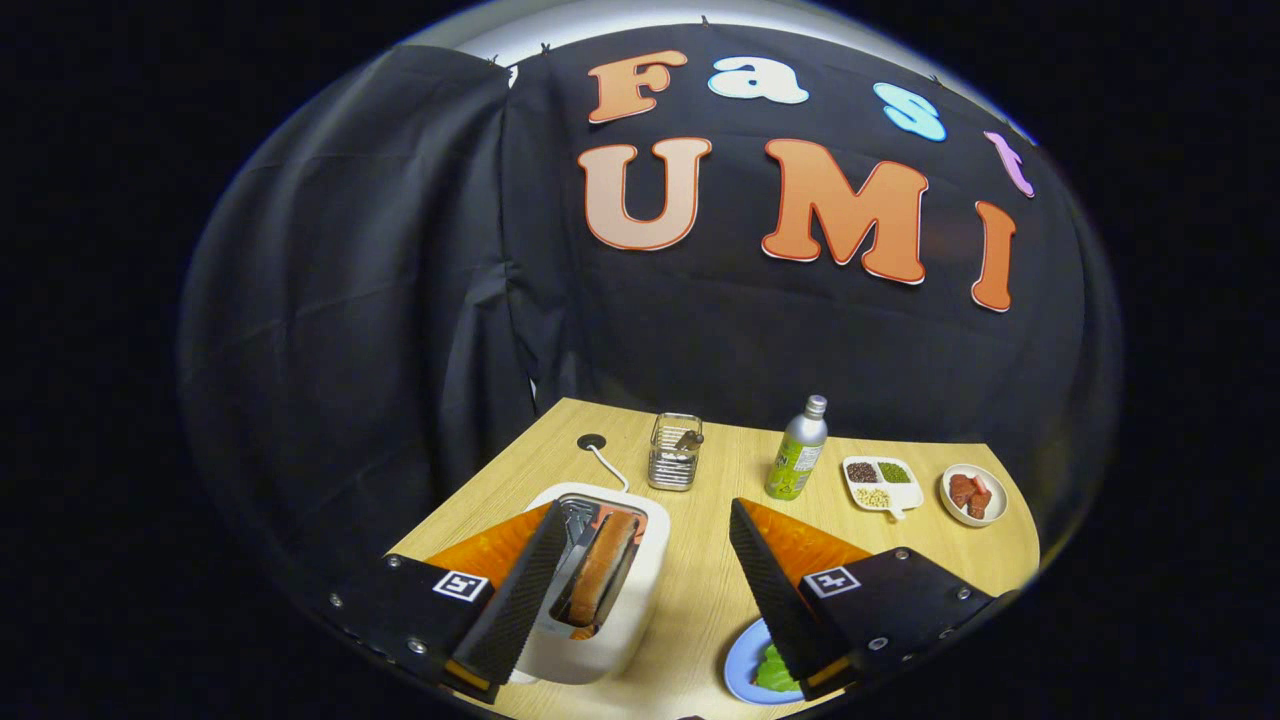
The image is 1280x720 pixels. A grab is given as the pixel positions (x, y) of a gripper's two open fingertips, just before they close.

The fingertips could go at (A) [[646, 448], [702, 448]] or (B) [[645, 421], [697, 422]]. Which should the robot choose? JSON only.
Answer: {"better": "A", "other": "off_balance"}

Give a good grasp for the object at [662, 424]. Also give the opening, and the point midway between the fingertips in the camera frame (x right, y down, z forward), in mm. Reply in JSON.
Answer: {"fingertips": [[647, 450], [702, 449]], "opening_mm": 86, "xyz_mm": [41, 134, 489]}

